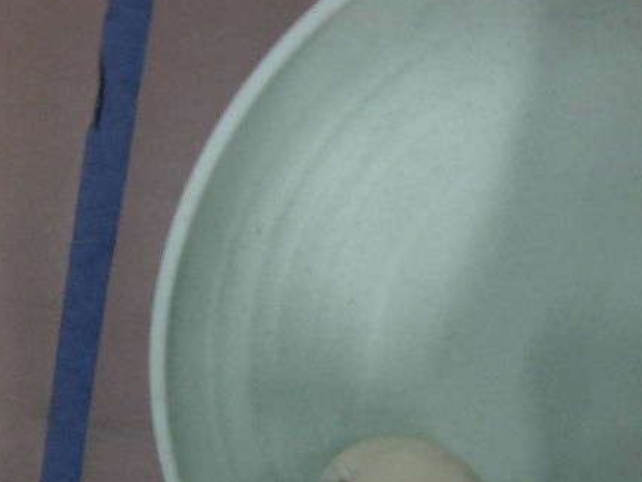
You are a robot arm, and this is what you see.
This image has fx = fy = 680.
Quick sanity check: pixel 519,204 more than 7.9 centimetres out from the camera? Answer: yes
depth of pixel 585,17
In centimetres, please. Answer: Looks like 14.1 centimetres.
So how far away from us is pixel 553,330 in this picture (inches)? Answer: Around 6.1 inches.
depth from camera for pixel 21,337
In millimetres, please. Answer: I'd estimate 172 millimetres.
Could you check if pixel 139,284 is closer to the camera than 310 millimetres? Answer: yes
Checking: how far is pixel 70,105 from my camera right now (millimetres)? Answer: Roughly 163 millimetres.
